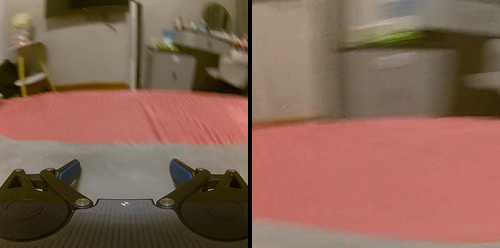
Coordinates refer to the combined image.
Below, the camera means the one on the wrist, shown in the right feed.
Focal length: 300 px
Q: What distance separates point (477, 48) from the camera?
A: 126.1 cm
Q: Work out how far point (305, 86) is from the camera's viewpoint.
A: 178.3 cm
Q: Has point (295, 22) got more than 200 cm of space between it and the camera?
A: no
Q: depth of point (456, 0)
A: 118.7 cm
